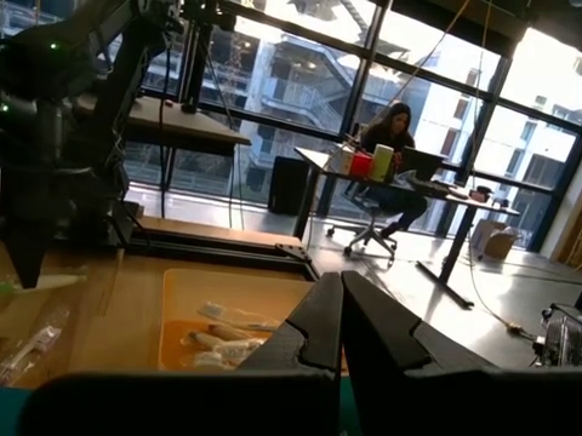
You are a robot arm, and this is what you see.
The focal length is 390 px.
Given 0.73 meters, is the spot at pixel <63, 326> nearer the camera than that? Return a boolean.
True
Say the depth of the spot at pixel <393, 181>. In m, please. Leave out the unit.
2.48
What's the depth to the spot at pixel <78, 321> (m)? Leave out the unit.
0.45
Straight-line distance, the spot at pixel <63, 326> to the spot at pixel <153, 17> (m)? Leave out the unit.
0.45
